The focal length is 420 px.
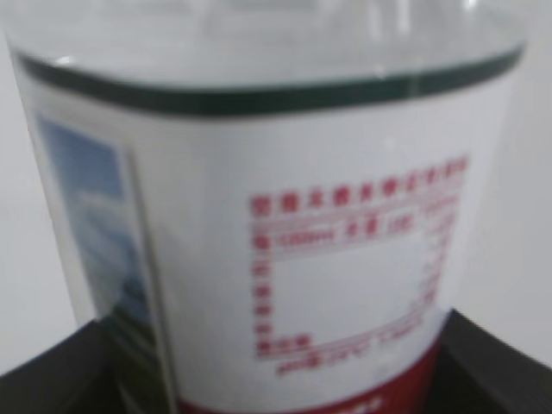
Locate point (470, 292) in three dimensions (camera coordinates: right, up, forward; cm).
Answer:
(14.5, -7.7, 32.1)

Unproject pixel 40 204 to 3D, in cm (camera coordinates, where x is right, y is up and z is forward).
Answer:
(-25.9, -1.5, 46.5)

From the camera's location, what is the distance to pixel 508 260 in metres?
0.317

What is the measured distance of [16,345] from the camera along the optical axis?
13.62 inches

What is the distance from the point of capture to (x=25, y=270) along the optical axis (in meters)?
0.396

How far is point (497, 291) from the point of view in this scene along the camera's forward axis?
317mm

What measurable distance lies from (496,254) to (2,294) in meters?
0.398

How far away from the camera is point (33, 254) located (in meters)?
0.416

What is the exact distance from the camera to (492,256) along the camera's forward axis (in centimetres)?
32.0

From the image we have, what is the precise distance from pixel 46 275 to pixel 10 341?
86 mm

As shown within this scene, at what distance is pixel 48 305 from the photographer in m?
0.402

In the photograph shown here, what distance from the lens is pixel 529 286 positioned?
311 millimetres

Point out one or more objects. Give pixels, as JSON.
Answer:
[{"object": "label", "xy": [285, 216]}]
